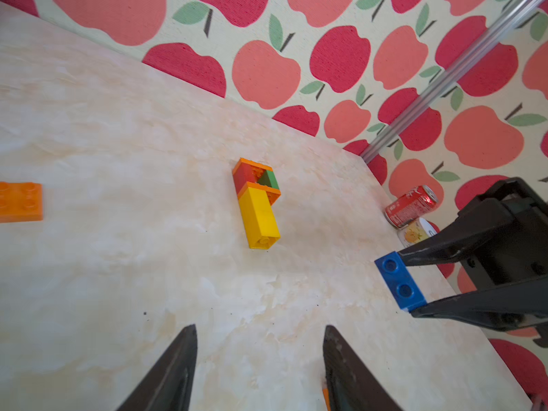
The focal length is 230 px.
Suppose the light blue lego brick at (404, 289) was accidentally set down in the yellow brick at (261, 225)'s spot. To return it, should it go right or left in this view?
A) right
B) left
A
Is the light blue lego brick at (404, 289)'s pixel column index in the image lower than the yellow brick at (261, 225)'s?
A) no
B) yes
A
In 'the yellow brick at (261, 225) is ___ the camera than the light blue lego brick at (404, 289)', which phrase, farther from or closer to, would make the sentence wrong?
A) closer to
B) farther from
A
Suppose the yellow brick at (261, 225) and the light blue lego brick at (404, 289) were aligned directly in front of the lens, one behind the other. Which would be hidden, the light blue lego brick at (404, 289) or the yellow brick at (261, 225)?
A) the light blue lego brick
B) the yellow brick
B
